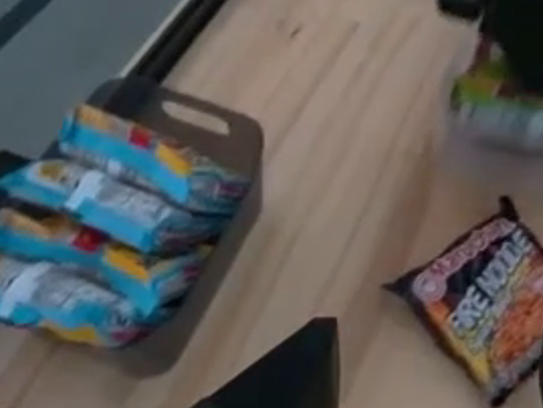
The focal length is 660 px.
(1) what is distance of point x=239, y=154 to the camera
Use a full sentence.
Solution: The estimated depth of point x=239, y=154 from the camera is 49.7 centimetres.
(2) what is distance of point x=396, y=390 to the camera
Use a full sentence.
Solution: The estimated depth of point x=396, y=390 from the camera is 45.7 centimetres.
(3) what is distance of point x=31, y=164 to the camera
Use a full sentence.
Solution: The estimated depth of point x=31, y=164 from the camera is 45.8 centimetres.
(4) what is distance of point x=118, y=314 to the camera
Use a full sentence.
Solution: The estimated depth of point x=118, y=314 from the camera is 38.6 centimetres.
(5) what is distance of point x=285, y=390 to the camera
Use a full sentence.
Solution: The estimated depth of point x=285, y=390 from the camera is 7.7 centimetres.
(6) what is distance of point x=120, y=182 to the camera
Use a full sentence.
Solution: The estimated depth of point x=120, y=182 from the camera is 45.0 centimetres.
